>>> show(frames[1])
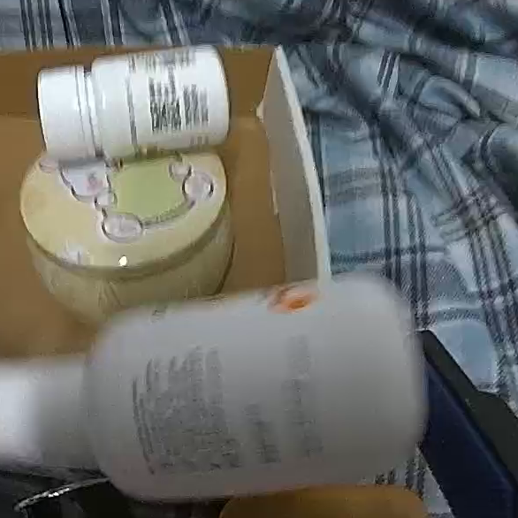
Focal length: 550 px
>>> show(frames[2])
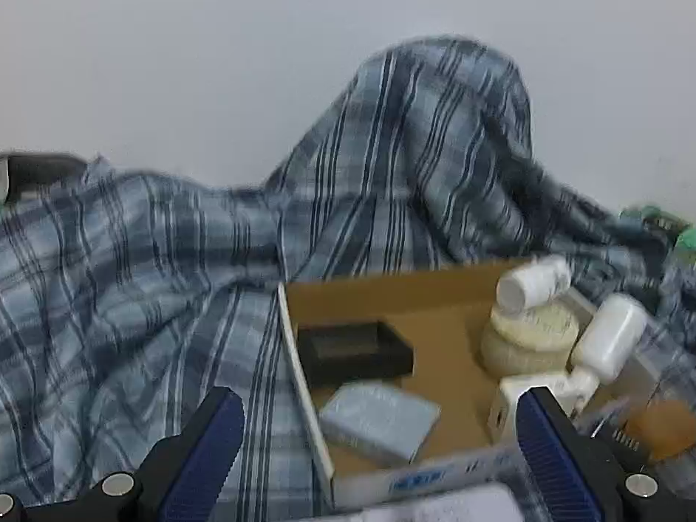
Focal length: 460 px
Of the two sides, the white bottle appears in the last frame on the right.
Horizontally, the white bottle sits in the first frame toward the left.
